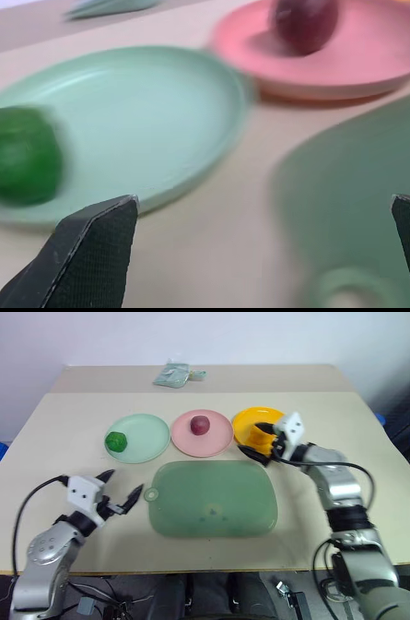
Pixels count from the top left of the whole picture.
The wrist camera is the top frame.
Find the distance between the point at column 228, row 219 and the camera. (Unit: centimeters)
about 19.1 centimeters
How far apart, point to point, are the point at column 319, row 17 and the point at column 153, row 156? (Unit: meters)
about 0.181 meters
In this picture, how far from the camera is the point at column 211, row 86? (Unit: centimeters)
about 28.9 centimeters
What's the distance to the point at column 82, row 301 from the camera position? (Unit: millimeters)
about 67 millimeters
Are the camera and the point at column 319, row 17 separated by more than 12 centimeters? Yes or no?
yes
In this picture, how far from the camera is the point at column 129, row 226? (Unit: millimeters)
about 95 millimeters
